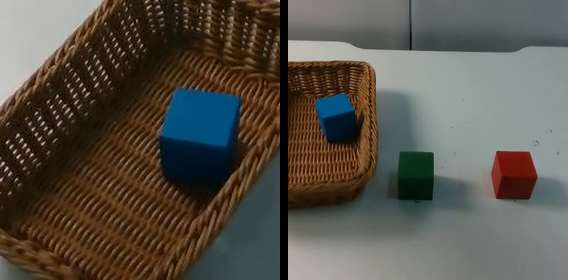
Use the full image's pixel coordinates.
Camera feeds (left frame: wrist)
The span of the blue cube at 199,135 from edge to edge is 5.4cm.
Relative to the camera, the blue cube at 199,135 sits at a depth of 51.4cm.
